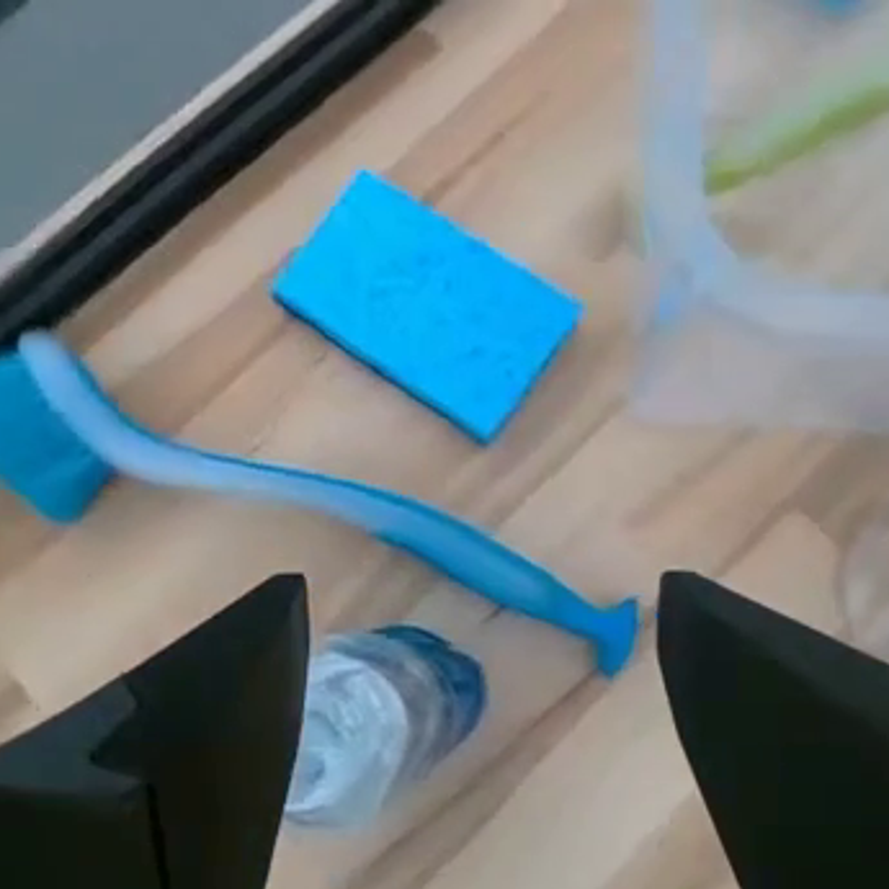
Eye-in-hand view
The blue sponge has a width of sixty-four millimetres.
